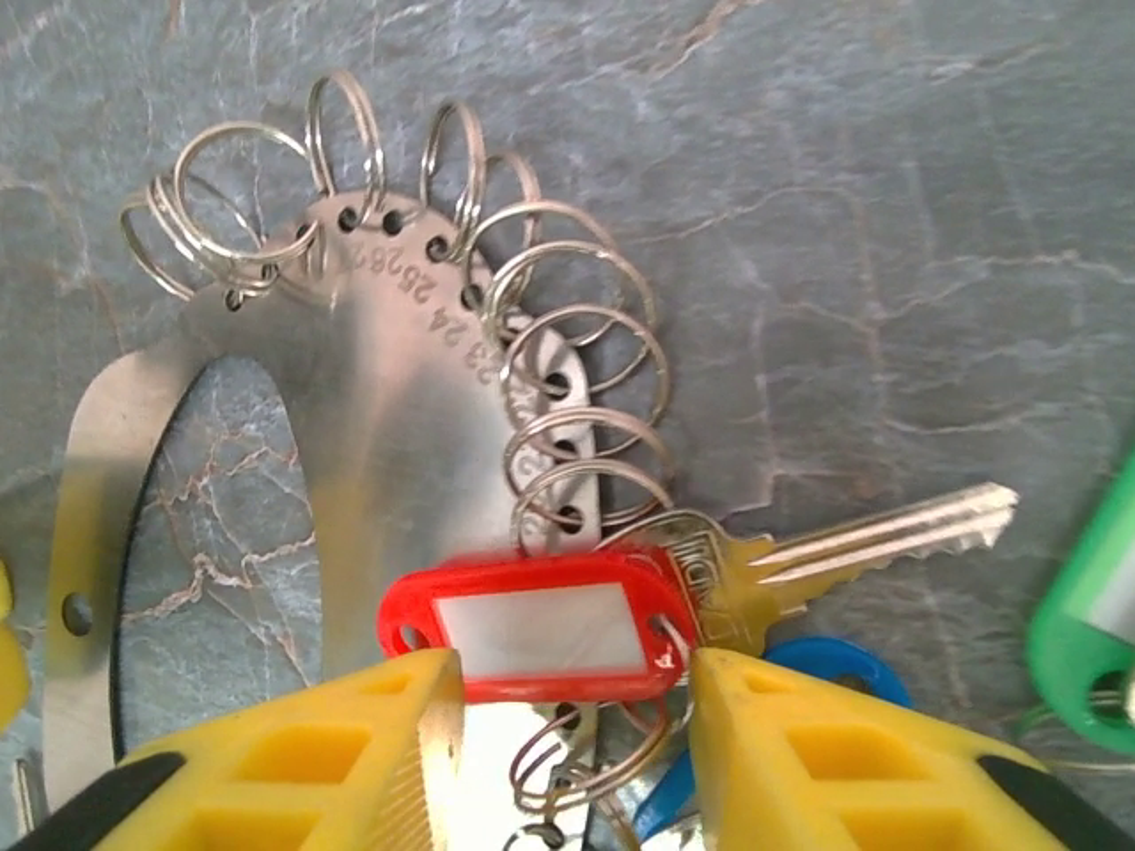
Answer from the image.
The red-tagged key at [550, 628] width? About 21 mm.
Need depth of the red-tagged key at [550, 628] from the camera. 95 mm.
